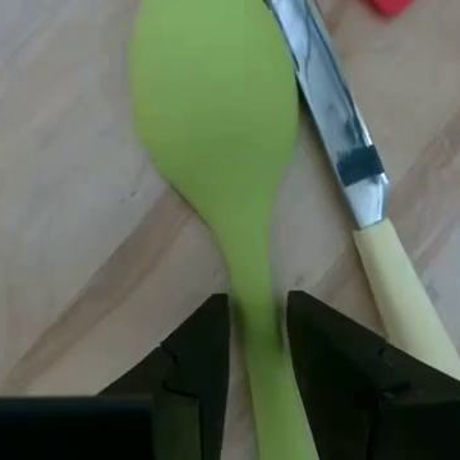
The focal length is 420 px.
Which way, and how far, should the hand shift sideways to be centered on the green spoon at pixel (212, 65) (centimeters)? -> Left: 1.1 cm
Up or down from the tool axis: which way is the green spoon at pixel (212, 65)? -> Up
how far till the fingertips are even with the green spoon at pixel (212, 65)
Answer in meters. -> Around 0.011 m
